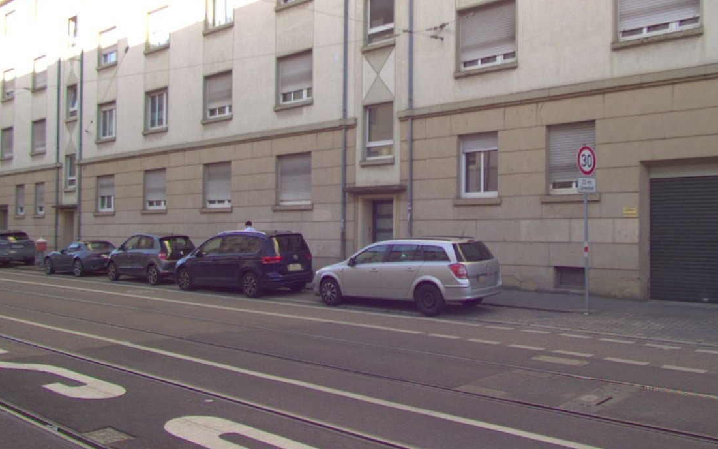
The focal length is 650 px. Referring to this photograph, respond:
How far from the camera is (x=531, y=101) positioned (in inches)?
612

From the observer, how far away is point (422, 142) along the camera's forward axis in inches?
696

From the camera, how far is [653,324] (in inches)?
441

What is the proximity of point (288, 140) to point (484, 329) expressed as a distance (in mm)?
12081

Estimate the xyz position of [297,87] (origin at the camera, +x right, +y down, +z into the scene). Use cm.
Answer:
(-205, -438, 2140)

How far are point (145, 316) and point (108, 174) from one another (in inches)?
777

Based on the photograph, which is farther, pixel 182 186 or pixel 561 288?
pixel 182 186

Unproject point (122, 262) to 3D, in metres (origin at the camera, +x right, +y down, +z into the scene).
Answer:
(-7.53, 1.15, 20.80)

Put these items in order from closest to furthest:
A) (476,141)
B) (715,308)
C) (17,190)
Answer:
1. (715,308)
2. (476,141)
3. (17,190)

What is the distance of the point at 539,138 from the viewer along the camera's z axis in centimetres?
1545

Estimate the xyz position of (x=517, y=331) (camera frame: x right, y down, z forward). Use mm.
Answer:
(2615, 1708, 10734)

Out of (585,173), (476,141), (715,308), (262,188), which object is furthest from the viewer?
(262,188)

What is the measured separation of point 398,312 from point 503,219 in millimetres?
4207

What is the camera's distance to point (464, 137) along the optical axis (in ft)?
55.9

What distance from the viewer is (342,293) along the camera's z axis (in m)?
14.3

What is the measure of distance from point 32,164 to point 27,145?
50.1 inches

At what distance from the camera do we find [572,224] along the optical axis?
48.8 ft

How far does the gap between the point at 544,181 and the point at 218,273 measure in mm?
8459

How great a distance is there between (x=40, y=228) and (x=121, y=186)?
8.28 m

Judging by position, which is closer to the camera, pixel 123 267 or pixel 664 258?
pixel 664 258

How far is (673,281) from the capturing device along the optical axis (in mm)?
13763

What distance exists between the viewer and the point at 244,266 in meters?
16.3
